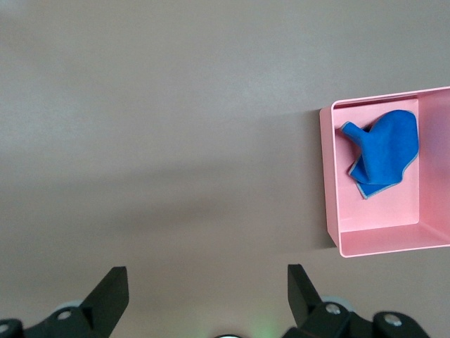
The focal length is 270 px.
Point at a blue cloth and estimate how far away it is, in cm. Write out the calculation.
Pixel: (389, 146)
Opposite edges: (356, 160), (418, 144)
Apparent size = √((418 - 356)² + (160 - 144)²) = 64 px
True size ≈ 14.8 cm
Depth = focal length · true size / apparent size = 270 · 14.8 / 64 = 62.4 cm
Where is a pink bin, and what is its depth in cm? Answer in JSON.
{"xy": [405, 217], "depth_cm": 64.8}
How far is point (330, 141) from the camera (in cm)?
55.0
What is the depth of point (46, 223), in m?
0.67
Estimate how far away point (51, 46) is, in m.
0.60
